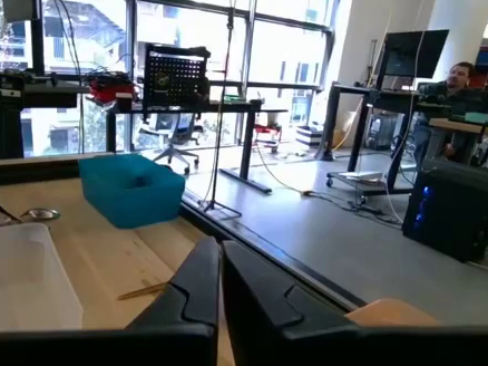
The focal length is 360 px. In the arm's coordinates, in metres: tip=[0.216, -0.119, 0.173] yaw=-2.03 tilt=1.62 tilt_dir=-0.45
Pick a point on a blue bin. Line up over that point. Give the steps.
Blue bin: at (133, 206)
Spot straight below the gripper: below the image
Error right in the image: about -0.089 m
Error up in the image: about 0.409 m
Image right, in the arm's axes = (cos(yaw), sin(yaw)) = (cos(-2.03), sin(-2.03)) = (-0.443, -0.896)
Image up, in the arm's axes = (-sin(yaw), cos(yaw)) = (0.896, -0.443)
Move = error right * image right + error up * image up = -0.089 * (-0.443, -0.896) + 0.409 * (0.896, -0.443) = (0.406, -0.101) m
Target = tip + move = (0.216, -0.119) + (0.406, -0.101) = (0.622, -0.220) m
Distance to move = sqrt(0.406^2 + (-0.101)^2) = 0.418 m
Lined up to begin with (within 0.02 m)? 0.418 >= 0.02, so no
